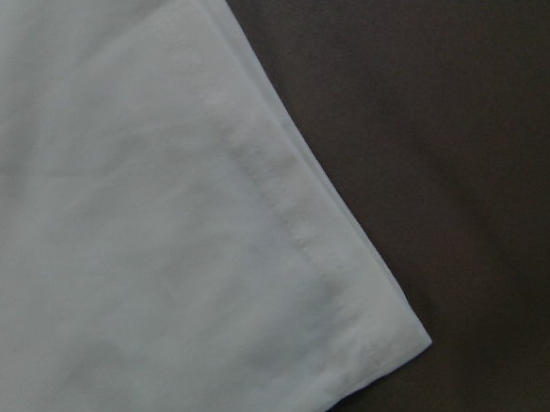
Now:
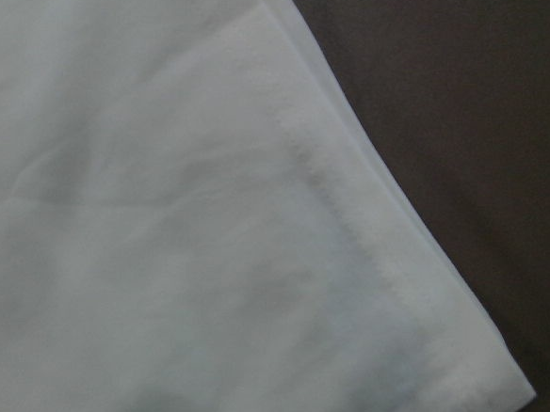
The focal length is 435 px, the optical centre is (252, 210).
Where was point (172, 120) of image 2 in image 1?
[110, 98]
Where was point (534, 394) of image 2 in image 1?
[430, 341]
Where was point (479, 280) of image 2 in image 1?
[383, 240]
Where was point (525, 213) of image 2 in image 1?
[426, 179]
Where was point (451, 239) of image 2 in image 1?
[359, 203]
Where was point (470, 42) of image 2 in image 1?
[381, 22]
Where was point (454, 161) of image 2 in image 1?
[363, 132]
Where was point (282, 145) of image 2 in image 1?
[208, 119]
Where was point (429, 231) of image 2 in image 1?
[339, 197]
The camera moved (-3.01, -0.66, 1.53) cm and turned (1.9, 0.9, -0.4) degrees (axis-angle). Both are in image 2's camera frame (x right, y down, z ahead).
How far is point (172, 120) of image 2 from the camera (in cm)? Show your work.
Same point in image 1: (110, 98)
Lens distortion: small
Without the rotation = (110, 98) rotated by (-1.9, -0.9, 0.4) degrees = (104, 112)
Shift in x = 104 − 172 = -68 px
Pixels from centre = 104 − 252 = -148 px
Depth = (focal length × move right − pixels from centre × move ahead) / shift = (435 × (-3.01) − (-148) × 1.53) / (-68) = (-1309.35 − (-226.44)) / (-68) = -1082.91 / (-68) = 15.9 cm
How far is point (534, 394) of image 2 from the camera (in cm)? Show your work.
Same point in image 1: (430, 341)
Lens distortion: small
Without the rotation = (430, 341) rotated by (-1.9, -0.9, 0.4) degrees = (423, 357)
Shift in x = 423 − 534 = -111 px
Pixels from centre = 423 − 252 = 171 px
Depth = (focal length × move right − pixels from centre × move ahead) / shift = (435 × (-3.01) − 171 × 1.53) / (-111) = (-1309.35 − 261.63) / (-111) = -1570.98 / (-111) = 14.2 cm
